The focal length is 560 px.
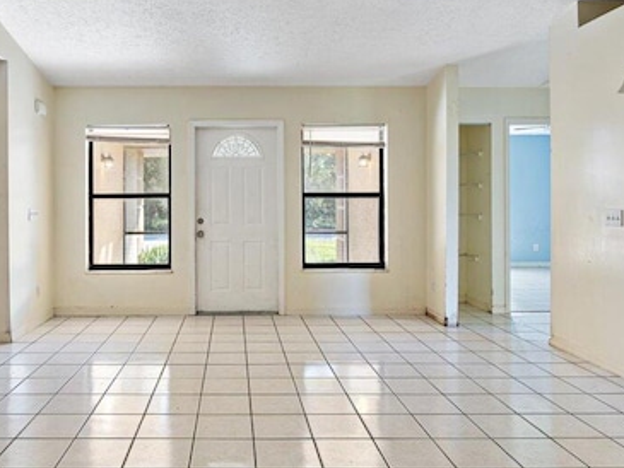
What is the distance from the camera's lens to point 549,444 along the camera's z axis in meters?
2.98

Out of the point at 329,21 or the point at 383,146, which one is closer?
the point at 329,21

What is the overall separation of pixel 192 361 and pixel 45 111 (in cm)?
302

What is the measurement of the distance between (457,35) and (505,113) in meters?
1.83

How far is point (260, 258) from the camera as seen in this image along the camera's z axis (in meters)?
6.11

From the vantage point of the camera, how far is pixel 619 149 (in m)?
4.05

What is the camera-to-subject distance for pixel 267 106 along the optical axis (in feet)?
19.6

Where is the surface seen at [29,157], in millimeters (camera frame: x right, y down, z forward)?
(-2686, -722, 4988)

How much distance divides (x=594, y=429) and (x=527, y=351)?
1.64 meters

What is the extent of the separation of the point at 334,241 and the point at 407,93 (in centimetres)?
180

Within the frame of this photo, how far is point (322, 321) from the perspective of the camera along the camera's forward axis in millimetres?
5833

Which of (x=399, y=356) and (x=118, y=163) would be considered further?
(x=118, y=163)

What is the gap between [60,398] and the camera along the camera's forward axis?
3.32 metres

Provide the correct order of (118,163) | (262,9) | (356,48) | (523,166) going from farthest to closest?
1. (523,166)
2. (118,163)
3. (356,48)
4. (262,9)

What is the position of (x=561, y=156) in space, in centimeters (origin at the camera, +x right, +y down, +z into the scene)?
(194, -63, 471)

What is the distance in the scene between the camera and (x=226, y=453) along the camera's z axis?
2.68m

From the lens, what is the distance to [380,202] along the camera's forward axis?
629 centimetres

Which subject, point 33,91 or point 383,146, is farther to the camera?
point 383,146

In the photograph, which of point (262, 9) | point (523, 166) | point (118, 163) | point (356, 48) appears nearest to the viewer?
point (262, 9)

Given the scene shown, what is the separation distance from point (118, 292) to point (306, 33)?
3313 millimetres

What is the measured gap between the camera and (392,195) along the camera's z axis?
6.18m

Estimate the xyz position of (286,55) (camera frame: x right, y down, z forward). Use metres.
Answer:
(-0.25, -1.65, 5.08)

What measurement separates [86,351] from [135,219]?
1930 millimetres
